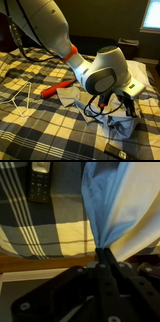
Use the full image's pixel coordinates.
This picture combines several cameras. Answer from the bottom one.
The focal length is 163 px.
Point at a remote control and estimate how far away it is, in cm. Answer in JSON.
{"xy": [39, 187], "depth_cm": 35.0}
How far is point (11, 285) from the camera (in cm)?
168.9
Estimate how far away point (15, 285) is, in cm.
169.1
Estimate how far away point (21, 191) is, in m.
0.361
